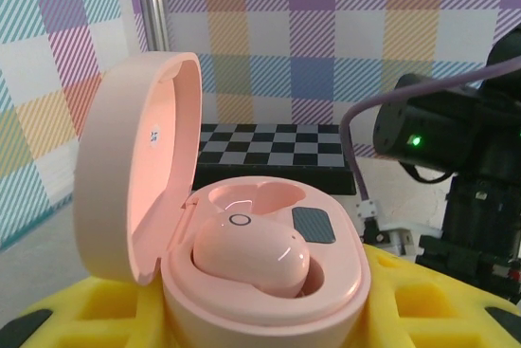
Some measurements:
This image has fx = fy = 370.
Which side of the pink earbud at x=248, y=248 would I tap, right or left as seen in the image, to move it farther from the lid at x=141, y=99?
(A) left (B) right
-> A
Going by the picture, should the lid at x=141, y=99 be shifted left or right to make it less off-centre?
(A) right (B) left
-> A
Which image direction, right or left, takes a centred tool toward the charging case at x=139, y=217?
(A) left (B) right
-> A
